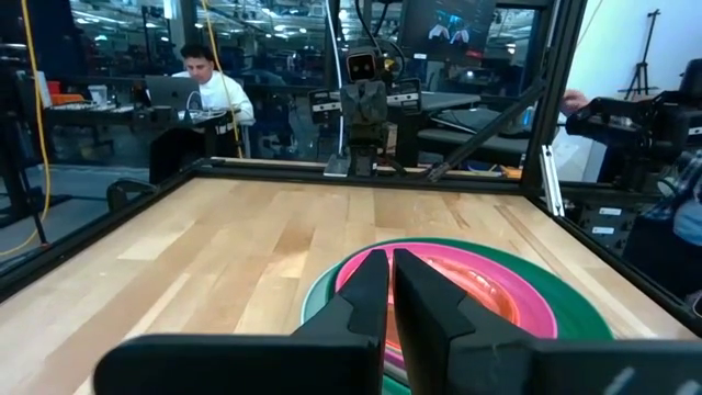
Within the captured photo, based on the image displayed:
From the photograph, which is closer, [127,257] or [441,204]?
[127,257]

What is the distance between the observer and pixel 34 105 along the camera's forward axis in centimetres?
182.8

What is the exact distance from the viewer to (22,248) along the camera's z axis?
201.4cm

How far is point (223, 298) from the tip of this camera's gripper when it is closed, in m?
0.326

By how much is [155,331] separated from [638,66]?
2577mm

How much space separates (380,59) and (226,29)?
329.1 cm

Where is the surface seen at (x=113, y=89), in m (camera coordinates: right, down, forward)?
(-1.555, -0.722, 2.270)

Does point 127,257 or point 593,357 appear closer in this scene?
point 593,357

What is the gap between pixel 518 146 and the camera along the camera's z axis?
0.955 meters

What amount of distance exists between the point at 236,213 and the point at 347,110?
0.827ft

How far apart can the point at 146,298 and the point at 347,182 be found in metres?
0.463

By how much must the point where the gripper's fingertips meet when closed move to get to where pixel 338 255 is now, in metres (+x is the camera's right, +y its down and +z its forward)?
(-0.032, 0.054, 0.377)

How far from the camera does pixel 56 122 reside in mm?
1869

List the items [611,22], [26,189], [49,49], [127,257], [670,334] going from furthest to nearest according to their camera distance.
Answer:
[49,49]
[26,189]
[611,22]
[127,257]
[670,334]

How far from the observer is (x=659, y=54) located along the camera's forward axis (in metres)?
1.937

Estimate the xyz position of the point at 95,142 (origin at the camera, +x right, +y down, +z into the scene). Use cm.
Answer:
(-230.7, -52.8, 314.1)

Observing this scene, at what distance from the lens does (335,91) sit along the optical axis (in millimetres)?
590

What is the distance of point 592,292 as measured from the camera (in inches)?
16.86

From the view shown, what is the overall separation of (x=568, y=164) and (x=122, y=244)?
5.388 ft

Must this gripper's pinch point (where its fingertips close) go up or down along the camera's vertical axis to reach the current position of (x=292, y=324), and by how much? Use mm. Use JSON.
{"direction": "down", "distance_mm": 103}

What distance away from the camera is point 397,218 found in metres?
0.614

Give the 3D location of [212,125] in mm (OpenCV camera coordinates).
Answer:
(-856, -456, 2135)

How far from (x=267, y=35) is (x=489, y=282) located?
353.8 cm

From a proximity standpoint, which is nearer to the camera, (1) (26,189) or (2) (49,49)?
(1) (26,189)

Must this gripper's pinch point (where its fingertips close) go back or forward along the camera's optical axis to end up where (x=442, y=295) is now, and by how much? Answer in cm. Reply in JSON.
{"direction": "back", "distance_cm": 3.6}

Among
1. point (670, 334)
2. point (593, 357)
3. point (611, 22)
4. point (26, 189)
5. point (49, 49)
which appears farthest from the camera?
point (49, 49)

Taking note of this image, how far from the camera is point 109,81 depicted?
226.7cm
